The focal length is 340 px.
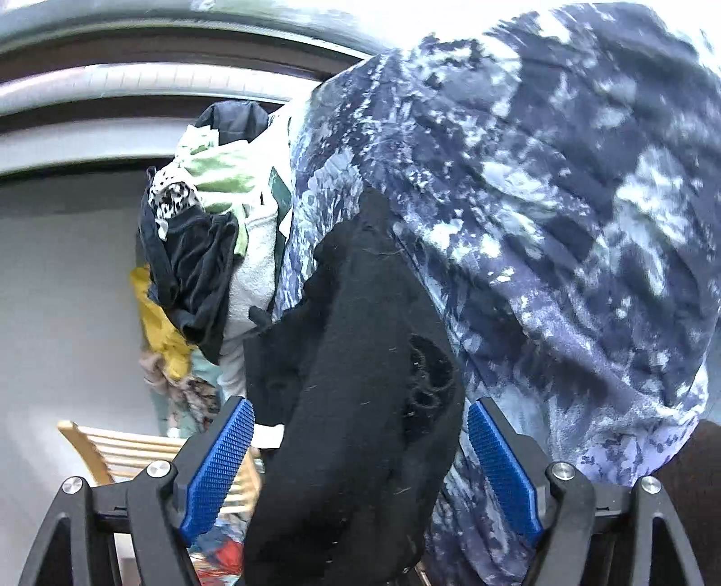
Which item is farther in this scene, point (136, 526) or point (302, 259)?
point (302, 259)

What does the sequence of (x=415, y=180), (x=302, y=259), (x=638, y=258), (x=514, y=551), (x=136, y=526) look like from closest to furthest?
(x=136, y=526) → (x=638, y=258) → (x=514, y=551) → (x=415, y=180) → (x=302, y=259)

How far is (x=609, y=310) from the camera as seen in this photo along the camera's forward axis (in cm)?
11.2

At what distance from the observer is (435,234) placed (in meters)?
0.198

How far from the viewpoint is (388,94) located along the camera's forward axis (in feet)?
0.719

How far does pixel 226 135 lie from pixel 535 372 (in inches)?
21.17

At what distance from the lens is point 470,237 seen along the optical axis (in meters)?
0.176

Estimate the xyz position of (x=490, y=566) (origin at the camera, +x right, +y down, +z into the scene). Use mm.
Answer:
(82, 164, 156)

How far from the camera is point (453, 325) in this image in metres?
0.192

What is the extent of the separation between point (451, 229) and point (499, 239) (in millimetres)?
35

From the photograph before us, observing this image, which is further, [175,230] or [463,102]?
[175,230]

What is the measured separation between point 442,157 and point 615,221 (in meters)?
0.113

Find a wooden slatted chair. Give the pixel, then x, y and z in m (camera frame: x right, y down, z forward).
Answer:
(117, 446), at (-0.600, 0.334, 0.613)

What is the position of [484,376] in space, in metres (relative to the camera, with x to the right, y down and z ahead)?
(0.067, 0.036, 0.173)

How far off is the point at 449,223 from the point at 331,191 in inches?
6.10

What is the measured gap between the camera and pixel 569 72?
0.106 m

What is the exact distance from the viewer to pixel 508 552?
0.149 m

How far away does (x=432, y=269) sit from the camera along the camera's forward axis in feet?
0.669
